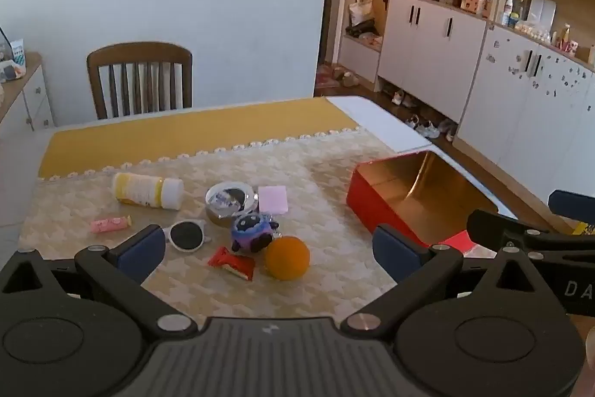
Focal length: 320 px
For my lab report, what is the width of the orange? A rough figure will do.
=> I'd estimate 53 millimetres.
